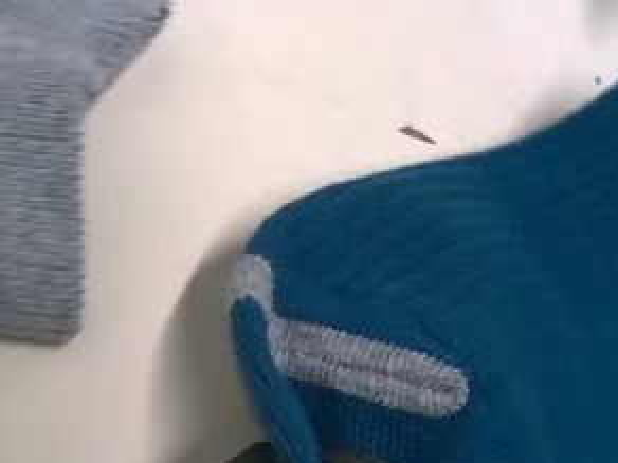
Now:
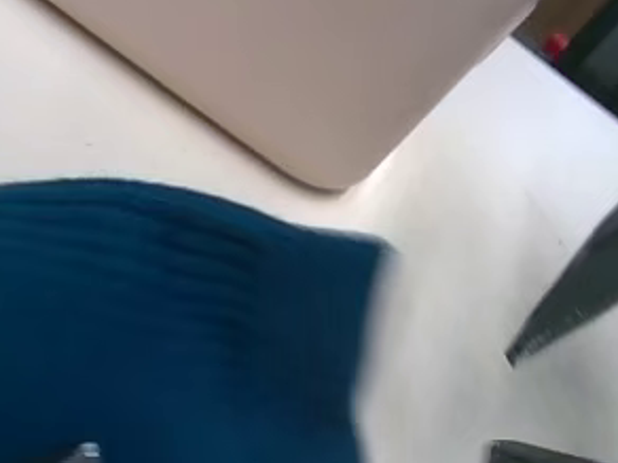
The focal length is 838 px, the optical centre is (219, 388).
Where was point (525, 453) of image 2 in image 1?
on the gripper
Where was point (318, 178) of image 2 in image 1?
out of view
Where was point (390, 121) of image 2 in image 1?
out of view
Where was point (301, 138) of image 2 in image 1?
out of view
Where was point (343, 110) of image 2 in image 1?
out of view
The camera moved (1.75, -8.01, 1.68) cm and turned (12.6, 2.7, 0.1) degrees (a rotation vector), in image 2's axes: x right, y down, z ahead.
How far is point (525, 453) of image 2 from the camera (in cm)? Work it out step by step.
In image 1: it moves with the camera, so can't triangulate
Depth: about 9.2 cm
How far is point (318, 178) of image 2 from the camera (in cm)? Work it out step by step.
In image 1: out of view, so can't triangulate
Depth: about 26.6 cm
